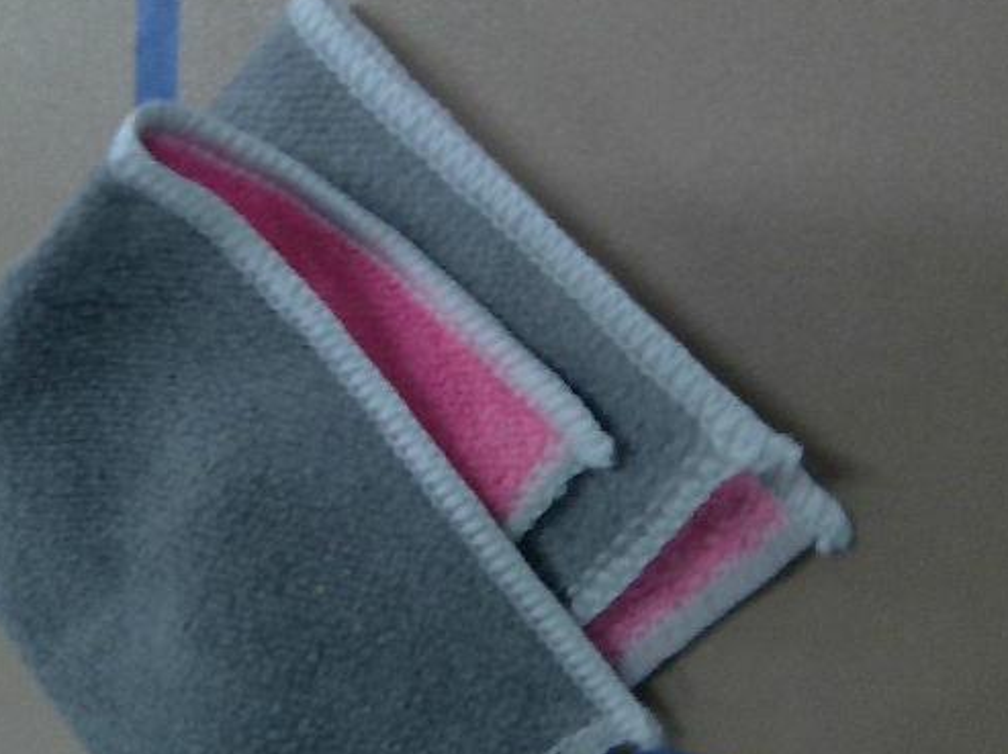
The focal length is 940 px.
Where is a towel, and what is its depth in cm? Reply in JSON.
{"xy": [324, 92], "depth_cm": 16.0}
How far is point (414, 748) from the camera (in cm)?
16.1
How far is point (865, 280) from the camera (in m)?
0.131
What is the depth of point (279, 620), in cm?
16.6
